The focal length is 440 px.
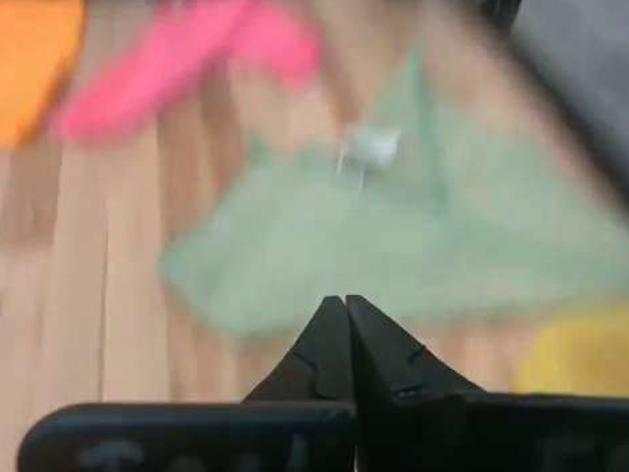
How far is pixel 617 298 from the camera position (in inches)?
13.38

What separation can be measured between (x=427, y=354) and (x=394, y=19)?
0.545 meters

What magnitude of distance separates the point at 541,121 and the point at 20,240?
49.1 cm

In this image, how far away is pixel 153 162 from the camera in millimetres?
390

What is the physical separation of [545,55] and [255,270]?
1.304ft

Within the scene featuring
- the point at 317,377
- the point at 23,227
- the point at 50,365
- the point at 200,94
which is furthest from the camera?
the point at 200,94

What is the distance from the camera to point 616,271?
343 millimetres

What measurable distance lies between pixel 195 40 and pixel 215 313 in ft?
1.008

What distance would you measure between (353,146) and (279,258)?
0.464 ft

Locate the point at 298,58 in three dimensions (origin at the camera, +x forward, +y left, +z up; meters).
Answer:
(0.474, 0.018, 0.194)

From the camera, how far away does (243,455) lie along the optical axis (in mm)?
36

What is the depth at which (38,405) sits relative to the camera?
0.276m

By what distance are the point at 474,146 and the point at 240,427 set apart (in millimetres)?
424

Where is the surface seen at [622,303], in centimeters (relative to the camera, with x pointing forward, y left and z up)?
(33.8, -23.4, -5.2)

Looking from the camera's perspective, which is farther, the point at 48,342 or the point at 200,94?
the point at 200,94

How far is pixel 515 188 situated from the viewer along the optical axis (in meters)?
0.390

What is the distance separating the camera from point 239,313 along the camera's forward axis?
0.302 m

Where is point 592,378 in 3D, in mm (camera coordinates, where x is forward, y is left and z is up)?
(305, -191, -99)

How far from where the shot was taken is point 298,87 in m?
0.455

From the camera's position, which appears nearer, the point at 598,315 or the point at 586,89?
the point at 598,315

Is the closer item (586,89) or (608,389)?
(608,389)

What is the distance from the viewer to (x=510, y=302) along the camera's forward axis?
33.1 cm

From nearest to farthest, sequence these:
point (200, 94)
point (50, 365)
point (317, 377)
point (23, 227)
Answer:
point (317, 377) → point (50, 365) → point (23, 227) → point (200, 94)
